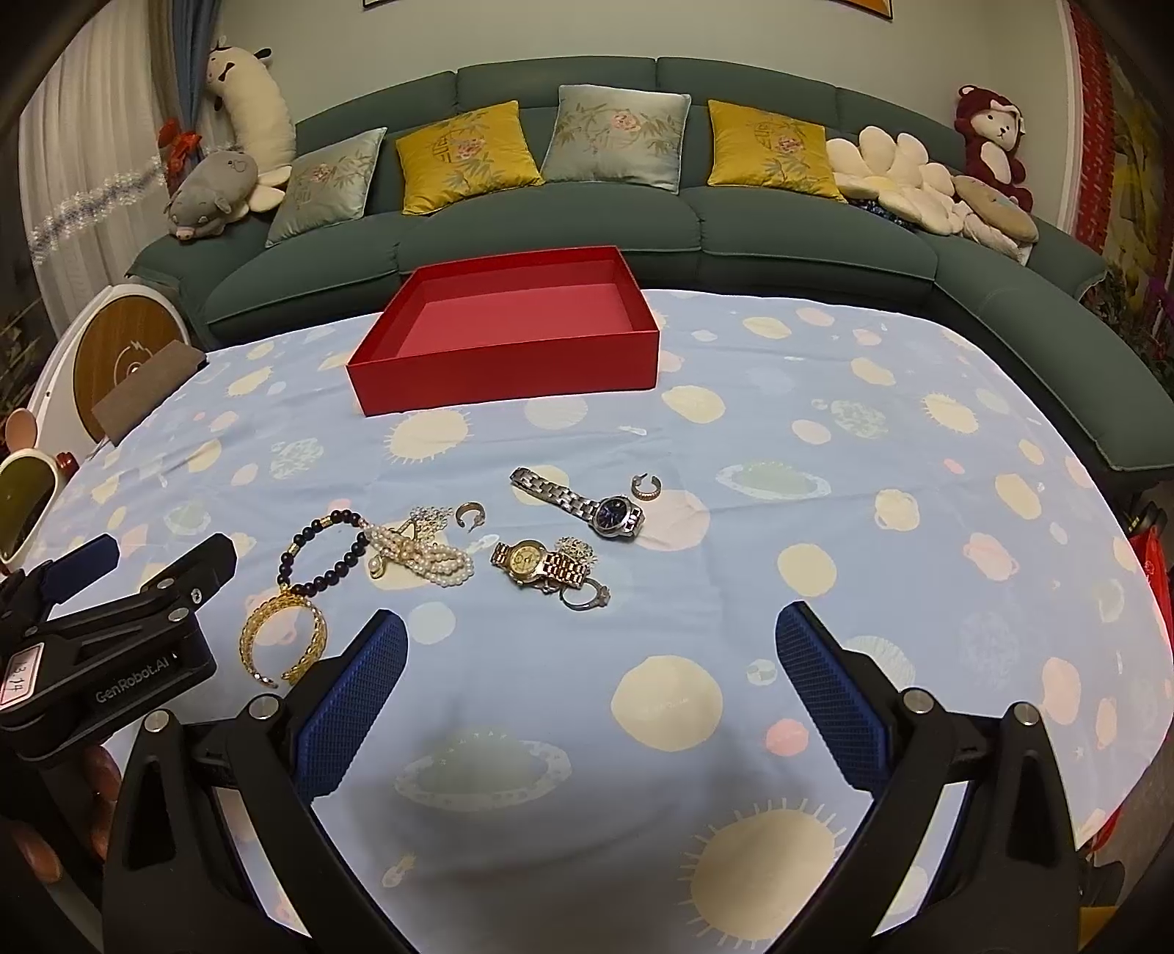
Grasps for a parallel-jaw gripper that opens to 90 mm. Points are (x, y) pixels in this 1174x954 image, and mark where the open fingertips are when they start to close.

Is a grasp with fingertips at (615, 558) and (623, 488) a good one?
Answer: Yes

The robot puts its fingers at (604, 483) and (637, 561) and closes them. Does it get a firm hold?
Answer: Yes

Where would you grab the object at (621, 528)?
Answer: [[619, 553], [621, 491]]

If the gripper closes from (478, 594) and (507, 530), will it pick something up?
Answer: No

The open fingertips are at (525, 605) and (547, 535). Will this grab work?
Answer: Yes

